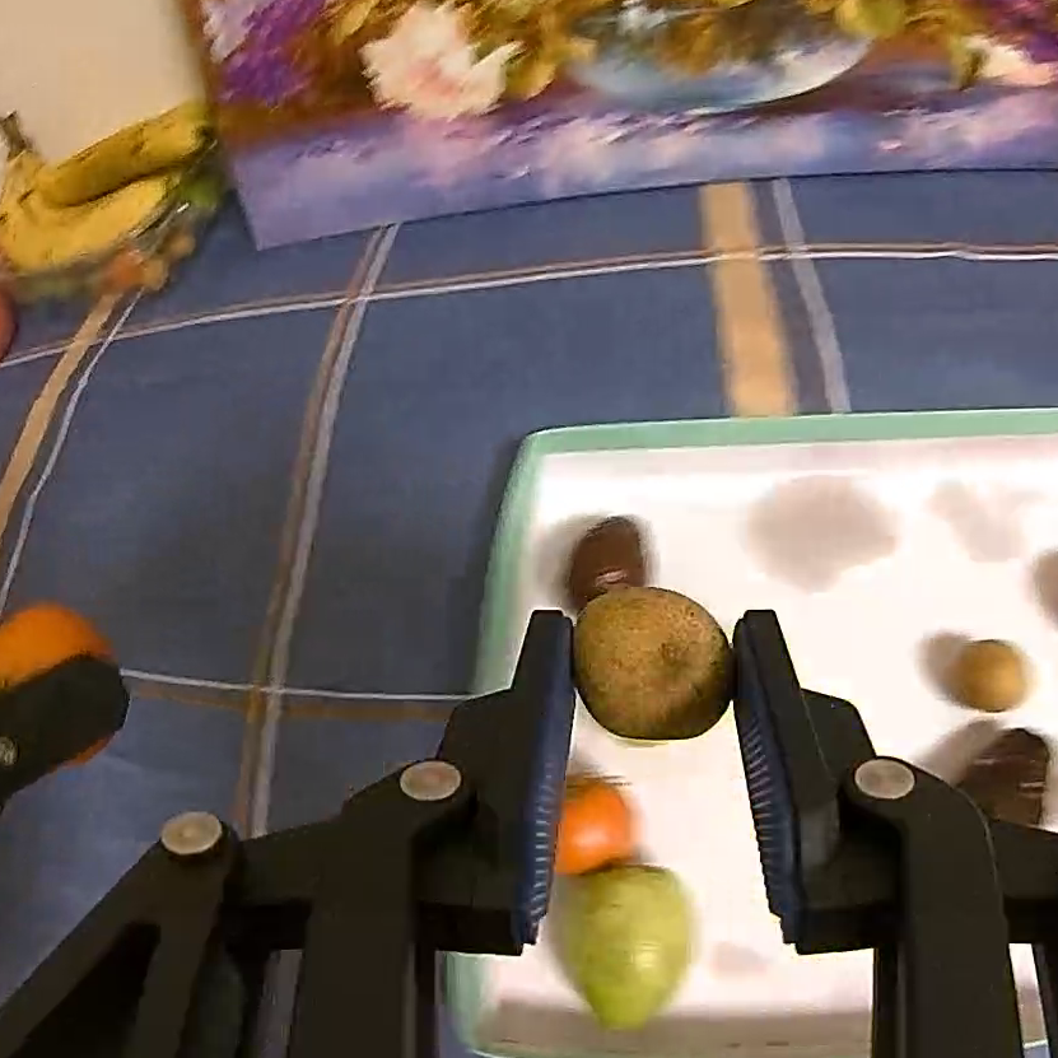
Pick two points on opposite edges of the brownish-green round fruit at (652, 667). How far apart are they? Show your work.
Physical size ~ 2.3 cm
Edge pixels: (649, 739), (656, 588)
Size in the image = sqrt((656 - 649)**2 + (739 - 588)**2) = 151 px
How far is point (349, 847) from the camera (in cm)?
6.5
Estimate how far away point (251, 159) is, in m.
0.420
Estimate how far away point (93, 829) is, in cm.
23.8
